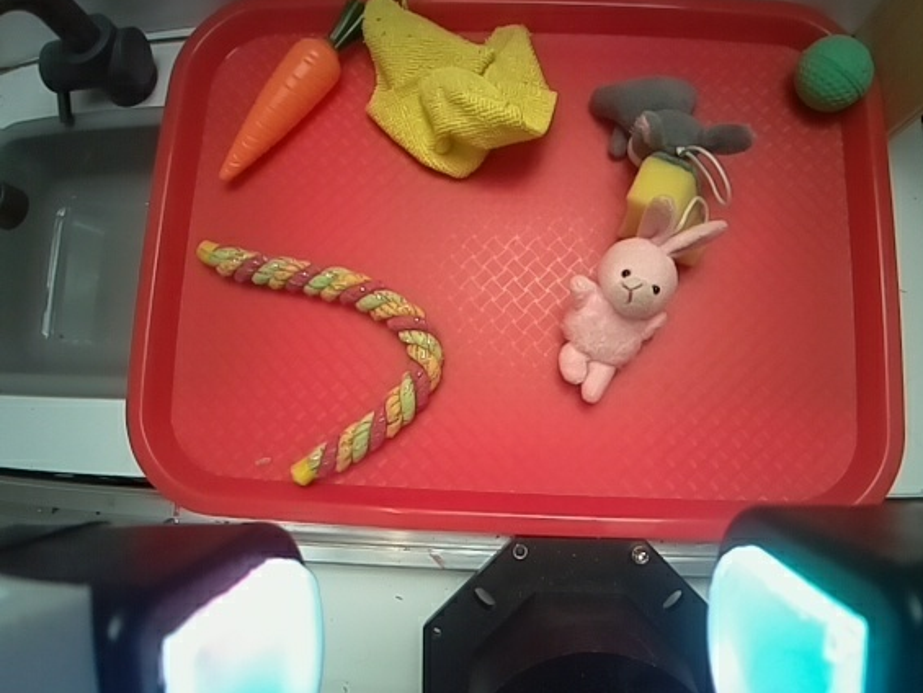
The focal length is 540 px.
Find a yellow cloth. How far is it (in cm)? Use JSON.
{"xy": [454, 100], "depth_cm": 27.2}
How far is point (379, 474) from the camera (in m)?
0.29
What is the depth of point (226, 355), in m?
0.30
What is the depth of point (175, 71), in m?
0.32
